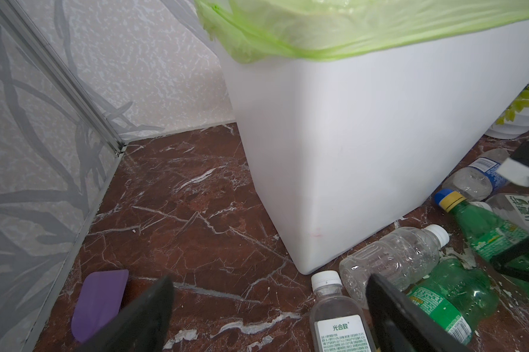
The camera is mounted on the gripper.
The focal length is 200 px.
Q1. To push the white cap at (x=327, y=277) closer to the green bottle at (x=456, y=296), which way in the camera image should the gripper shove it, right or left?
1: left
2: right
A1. 2: right

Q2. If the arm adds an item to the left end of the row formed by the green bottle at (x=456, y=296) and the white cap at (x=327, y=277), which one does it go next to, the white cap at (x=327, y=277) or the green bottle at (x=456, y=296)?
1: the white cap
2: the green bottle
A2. 1: the white cap

